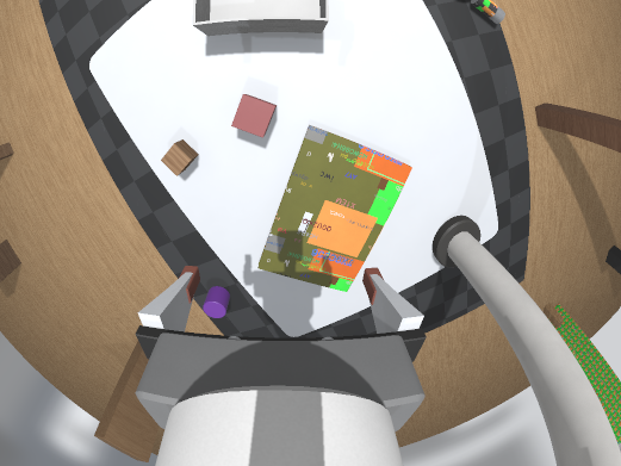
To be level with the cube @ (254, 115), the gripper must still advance 0.19 meters.
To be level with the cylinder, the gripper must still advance 0.19 meters.
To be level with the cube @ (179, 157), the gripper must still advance 0.20 meters.
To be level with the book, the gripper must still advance 0.21 meters.
